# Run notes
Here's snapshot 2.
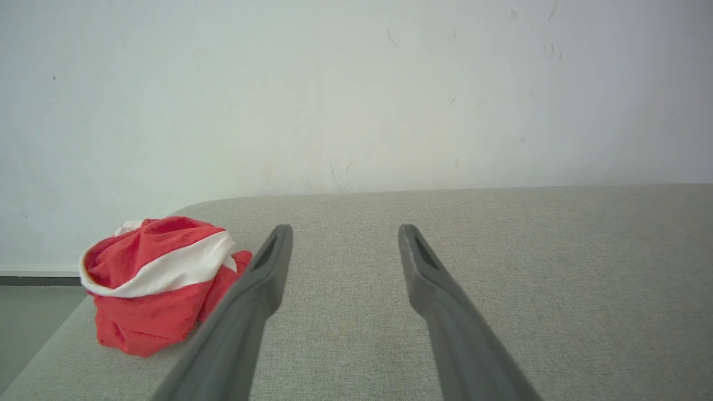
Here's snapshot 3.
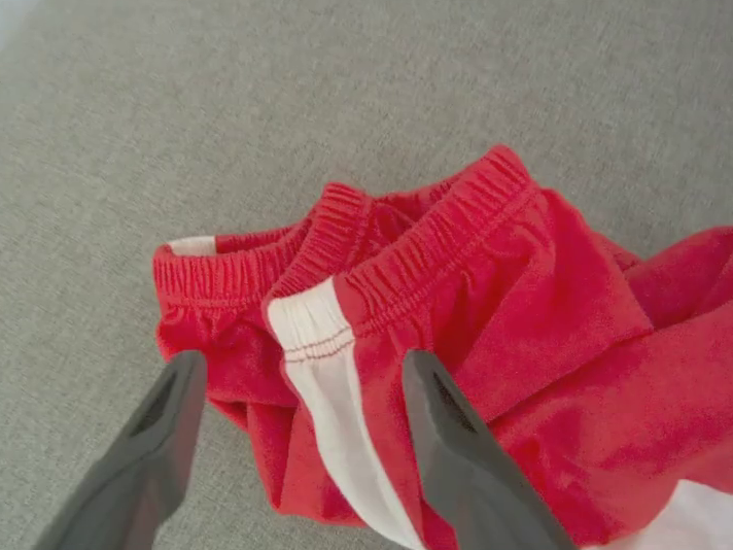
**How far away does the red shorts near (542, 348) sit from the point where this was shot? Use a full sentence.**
The range from the camera to the red shorts near (542, 348) is 12.0 cm.

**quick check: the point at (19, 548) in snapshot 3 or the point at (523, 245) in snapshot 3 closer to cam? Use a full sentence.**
Of the point at (19, 548) in snapshot 3 and the point at (523, 245) in snapshot 3, the lower depth value goes to the point at (523, 245) in snapshot 3.

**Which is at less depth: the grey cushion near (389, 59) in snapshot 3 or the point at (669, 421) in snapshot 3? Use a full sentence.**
Weighing the grey cushion near (389, 59) in snapshot 3 against the point at (669, 421) in snapshot 3 for camera distance, the nearer is the point at (669, 421) in snapshot 3.

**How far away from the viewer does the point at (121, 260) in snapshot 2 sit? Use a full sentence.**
The point at (121, 260) in snapshot 2 sits 21.7 cm from the camera.

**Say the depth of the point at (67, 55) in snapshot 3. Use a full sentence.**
The camera is separated from the point at (67, 55) in snapshot 3 by 25.9 cm.

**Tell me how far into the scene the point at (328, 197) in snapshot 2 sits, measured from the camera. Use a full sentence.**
The point at (328, 197) in snapshot 2 lies at roughly 46.3 cm from the camera.

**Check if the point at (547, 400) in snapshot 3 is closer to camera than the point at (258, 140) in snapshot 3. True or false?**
True

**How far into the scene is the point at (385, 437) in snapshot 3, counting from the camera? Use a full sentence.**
The point at (385, 437) in snapshot 3 lies at roughly 12.1 cm from the camera.

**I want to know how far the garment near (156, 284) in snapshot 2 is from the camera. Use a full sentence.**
The camera is separated from the garment near (156, 284) in snapshot 2 by 21.0 cm.

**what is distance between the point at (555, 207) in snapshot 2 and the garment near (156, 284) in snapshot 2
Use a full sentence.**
Between the point at (555, 207) in snapshot 2 and the garment near (156, 284) in snapshot 2, the distance is 45.6 cm.

